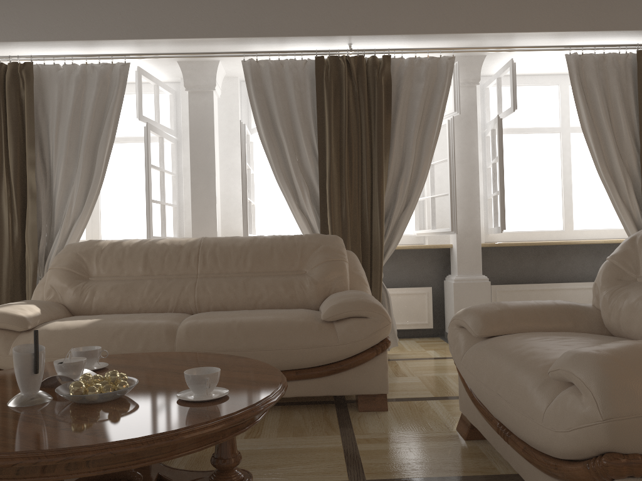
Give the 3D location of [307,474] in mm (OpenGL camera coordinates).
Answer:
(-48, -841, -1998)

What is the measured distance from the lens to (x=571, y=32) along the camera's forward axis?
400 centimetres

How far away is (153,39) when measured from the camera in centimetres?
390

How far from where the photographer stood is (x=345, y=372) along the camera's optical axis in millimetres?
2735

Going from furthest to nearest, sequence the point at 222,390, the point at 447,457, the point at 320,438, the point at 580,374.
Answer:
1. the point at 320,438
2. the point at 447,457
3. the point at 222,390
4. the point at 580,374

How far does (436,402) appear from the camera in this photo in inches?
112

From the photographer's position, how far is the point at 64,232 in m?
4.04

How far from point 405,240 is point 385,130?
4.06 ft

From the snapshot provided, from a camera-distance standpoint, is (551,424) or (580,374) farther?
(551,424)

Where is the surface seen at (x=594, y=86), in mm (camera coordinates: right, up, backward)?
(2040, 1152, -4146)

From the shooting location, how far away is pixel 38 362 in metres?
1.59

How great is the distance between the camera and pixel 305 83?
162 inches

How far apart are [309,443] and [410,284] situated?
270 centimetres

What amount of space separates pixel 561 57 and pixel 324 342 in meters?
3.35

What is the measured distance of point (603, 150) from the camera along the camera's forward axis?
421cm

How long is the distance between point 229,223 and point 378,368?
244cm

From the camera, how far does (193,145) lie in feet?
14.5

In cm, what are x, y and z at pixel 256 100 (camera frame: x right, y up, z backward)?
(-47, 103, -407)

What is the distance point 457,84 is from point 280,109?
140 centimetres

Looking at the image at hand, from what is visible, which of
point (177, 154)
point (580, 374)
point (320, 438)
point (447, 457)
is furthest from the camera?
point (177, 154)

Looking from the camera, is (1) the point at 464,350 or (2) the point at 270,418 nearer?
(1) the point at 464,350

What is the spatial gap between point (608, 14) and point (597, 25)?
0.12 meters

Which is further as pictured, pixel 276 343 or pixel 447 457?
pixel 276 343
